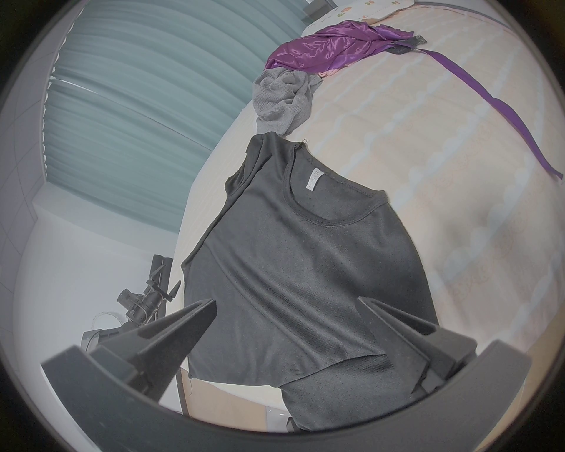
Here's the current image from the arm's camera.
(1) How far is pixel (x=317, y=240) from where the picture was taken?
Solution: 0.171 metres
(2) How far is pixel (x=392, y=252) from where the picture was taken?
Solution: 0.114 metres
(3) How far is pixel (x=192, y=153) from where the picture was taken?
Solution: 1.420 metres
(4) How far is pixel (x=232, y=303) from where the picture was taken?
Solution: 0.250 metres
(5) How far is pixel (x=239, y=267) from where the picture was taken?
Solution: 0.263 metres
